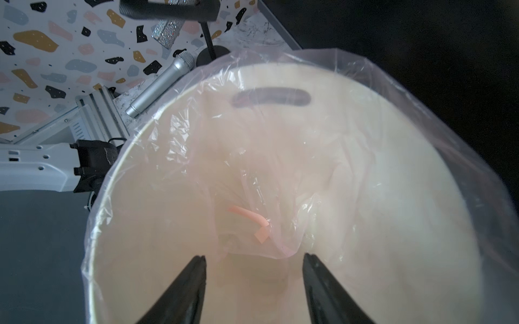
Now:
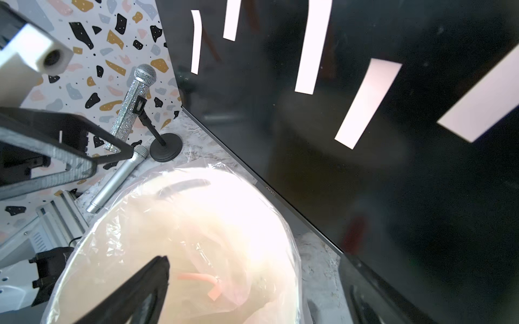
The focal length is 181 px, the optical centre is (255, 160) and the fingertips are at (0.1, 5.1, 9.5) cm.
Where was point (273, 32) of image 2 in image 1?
out of view
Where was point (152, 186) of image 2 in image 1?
[241, 78]
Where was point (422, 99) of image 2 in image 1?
out of view
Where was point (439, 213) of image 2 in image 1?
out of view
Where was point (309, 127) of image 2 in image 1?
out of view
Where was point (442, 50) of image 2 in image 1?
out of view
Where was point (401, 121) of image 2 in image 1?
out of view
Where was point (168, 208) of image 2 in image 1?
[241, 122]
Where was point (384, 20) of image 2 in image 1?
out of view
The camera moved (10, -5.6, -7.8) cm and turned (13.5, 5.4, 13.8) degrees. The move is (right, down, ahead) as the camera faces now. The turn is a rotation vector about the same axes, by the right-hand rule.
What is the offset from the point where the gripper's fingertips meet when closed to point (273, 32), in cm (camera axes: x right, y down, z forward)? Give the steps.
Same point in image 1: out of view, so can't triangulate
Estimated depth ≈ 19.4 cm
Right of the camera ≈ 1.9 cm
Down from the camera ≈ -12.9 cm
Offset = (right, down, depth) - fingertips = (1.9, -12.9, 19.4) - (0.1, 5.1, 9.5) = (1.8, -18.0, 9.9) cm
If I closed now, would that point be between the fingertips? no
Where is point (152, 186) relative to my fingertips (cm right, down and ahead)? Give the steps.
Same point in image 1: (241, 78)
Lens distortion: small
Corrected for the turn = (241, 78) rotated by (-13.5, -5.4, -13.8) degrees = (212, 131)
Shift in x = 212 - 152 = 60 px
Pixels from centre = 212 - 255 = -43 px
Depth = (focal length × move right - pixels from centre × move ahead) / shift = (181 × 10 - (-43) × (-7.8)) / 60 = (1810 - 335.4) / 60 = 1474.6 / 60 = 24.6 cm
Right of the camera ≈ -14.0 cm
Down from the camera ≈ 3.2 cm
Offset = (right, down, depth) - fingertips = (-14.0, 3.2, 24.6) - (0.1, 5.1, 9.5) = (-14.1, -1.9, 15.1) cm
If I closed now, would that point be between the fingertips? no
